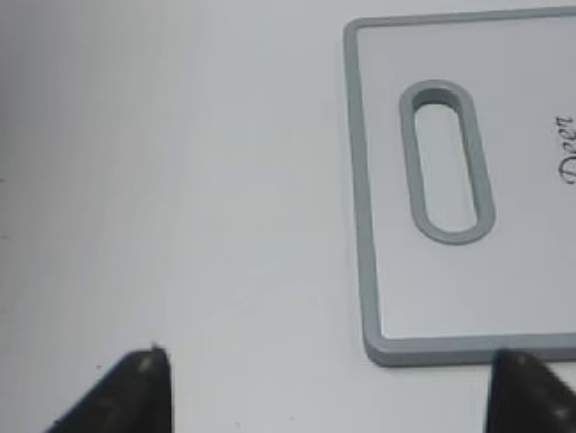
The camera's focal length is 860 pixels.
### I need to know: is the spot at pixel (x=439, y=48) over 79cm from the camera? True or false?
false

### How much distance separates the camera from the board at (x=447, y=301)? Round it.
39cm

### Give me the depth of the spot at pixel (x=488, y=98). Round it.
46cm

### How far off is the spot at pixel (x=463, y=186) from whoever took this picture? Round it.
43cm

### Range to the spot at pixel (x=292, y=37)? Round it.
51cm

